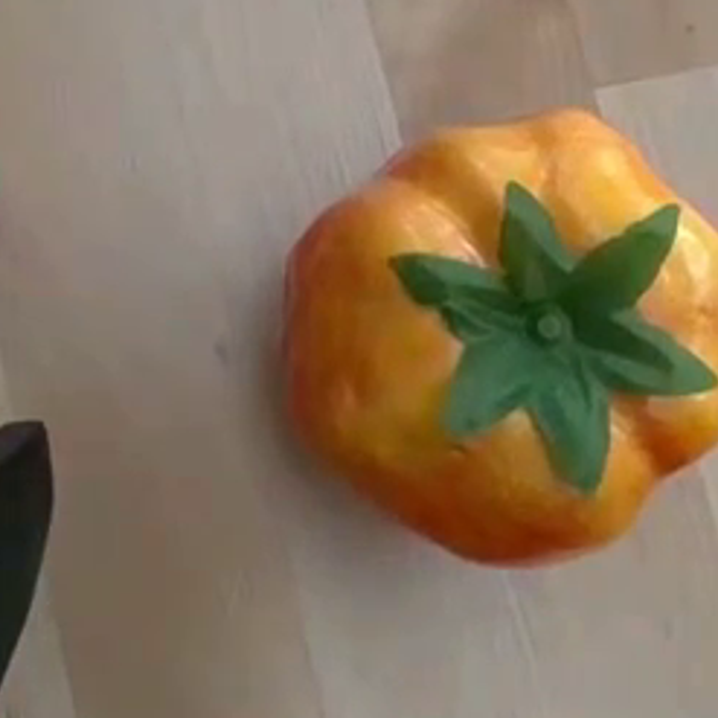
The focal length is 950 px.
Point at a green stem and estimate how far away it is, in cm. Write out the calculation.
Position in the image: (518, 332)
Edge pixels: (520, 185), (606, 466)
Size in the image = sqrt((606 - 520)**2 + (466 - 185)**2) = 294 px
Actual size ~ 4.5 cm
Depth = focal length * actual size / size in the image = 950 * 4.5 / 294 = 14.5 cm
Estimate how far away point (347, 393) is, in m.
0.151
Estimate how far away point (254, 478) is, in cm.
19.6
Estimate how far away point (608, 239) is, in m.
0.145
